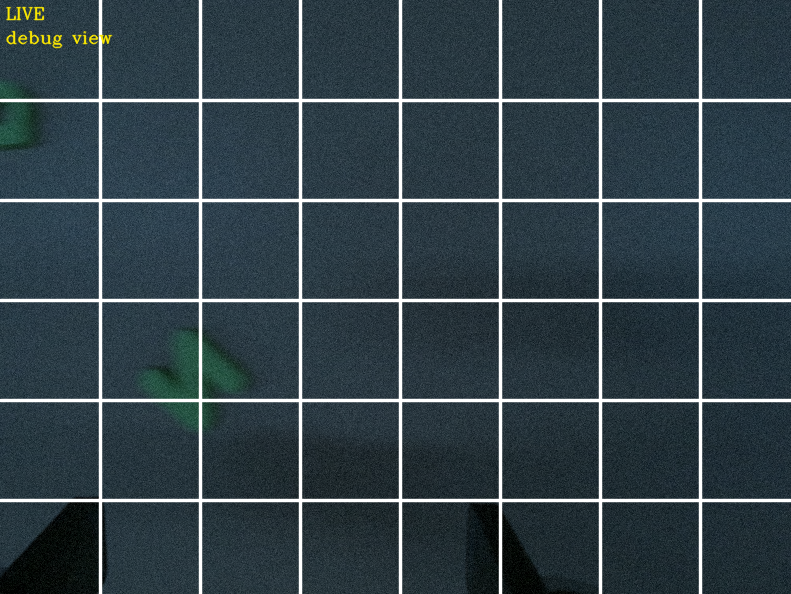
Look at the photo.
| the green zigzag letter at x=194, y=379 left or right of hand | Left |
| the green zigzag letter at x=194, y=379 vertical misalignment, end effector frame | Up 2.6 centimetres |
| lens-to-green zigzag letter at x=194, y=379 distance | 23.4 centimetres |
